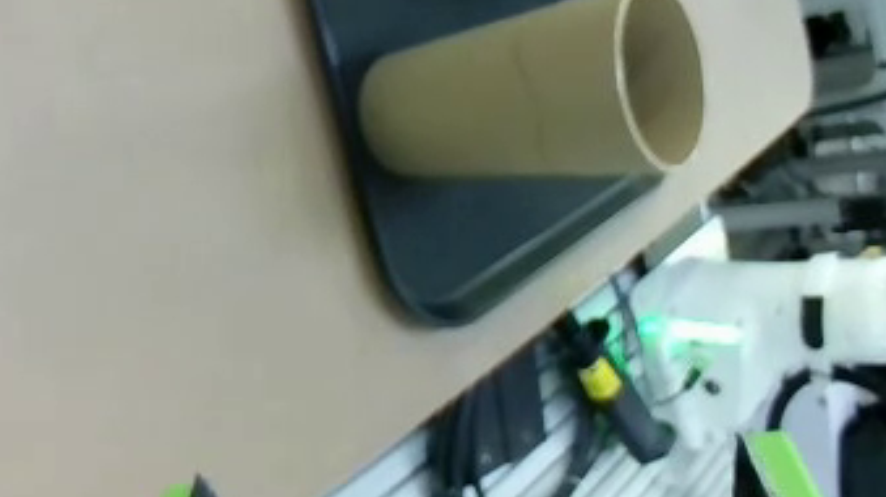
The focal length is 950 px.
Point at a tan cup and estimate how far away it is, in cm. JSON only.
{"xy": [578, 87], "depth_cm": 38.6}
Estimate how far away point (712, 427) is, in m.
0.98
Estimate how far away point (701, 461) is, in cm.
104.0
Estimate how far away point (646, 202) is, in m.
0.70
